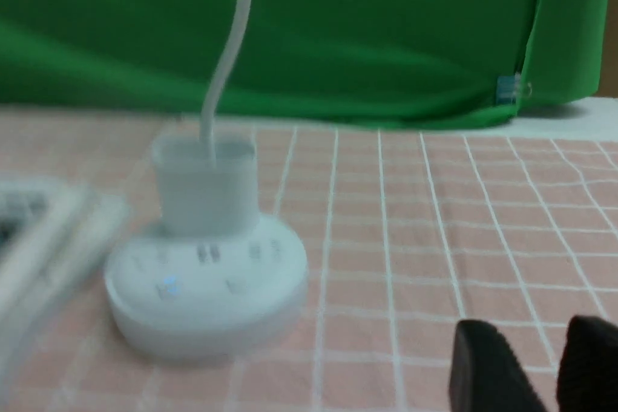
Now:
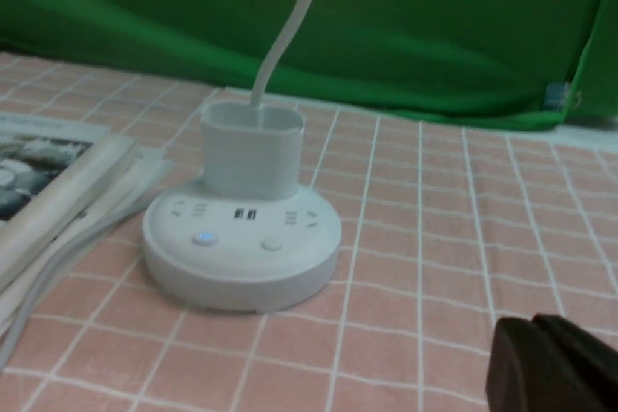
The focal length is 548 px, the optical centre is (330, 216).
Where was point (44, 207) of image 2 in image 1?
[1, 277]
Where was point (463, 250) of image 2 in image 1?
[431, 261]
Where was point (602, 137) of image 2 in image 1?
[557, 124]
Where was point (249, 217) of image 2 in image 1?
[213, 256]
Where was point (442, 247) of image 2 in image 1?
[410, 260]
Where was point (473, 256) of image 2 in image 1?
[440, 265]
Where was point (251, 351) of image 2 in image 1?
[229, 398]
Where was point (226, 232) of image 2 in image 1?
[191, 276]
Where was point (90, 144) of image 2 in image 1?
[43, 202]
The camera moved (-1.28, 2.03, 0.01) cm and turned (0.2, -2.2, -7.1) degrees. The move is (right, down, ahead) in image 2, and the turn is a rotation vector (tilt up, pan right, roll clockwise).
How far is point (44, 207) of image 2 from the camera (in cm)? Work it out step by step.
Match in image 1: (1, 277)
Lens distortion: small
Without the rotation = (1, 277) rotated by (-0.2, 2.2, 7.1) degrees = (24, 239)
Parallax in y = 239 - 207 = 32 px
Pixels from centre = 239 - 216 = 23 px
Depth = (focal length × move down - pixels from centre × move ahead) / parallax = (548 × 2.03 - 23 × 0.01) / 32 = (1112.44 - 0.23) / 32 = 1112.21 / 32 = 34.8 cm
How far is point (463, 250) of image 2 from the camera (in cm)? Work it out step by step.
Match in image 1: (431, 261)
Lens distortion: small
Without the rotation = (431, 261) rotated by (-0.2, 2.2, 7.1) degrees = (446, 277)
Parallax in y = 277 - 250 = 27 px
Pixels from centre = 277 - 216 = 61 px
Depth = (focal length × move down - pixels from centre × move ahead) / parallax = (548 × 2.03 - 61 × 0.01) / 27 = (1112.44 - 0.61) / 27 = 1111.83 / 27 = 41.2 cm
